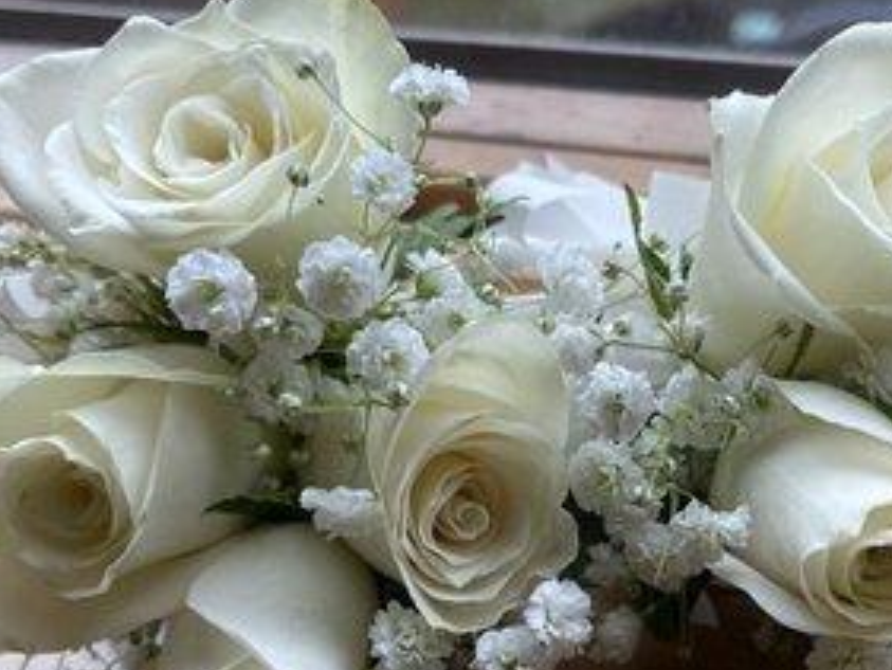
(1) How far back from the lens is the white rose at <204, 125>?
Solution: approx. 35.7 cm
(2) Longest side of the white rose at <204, 125> — how long?
Solution: approx. 5.7 cm
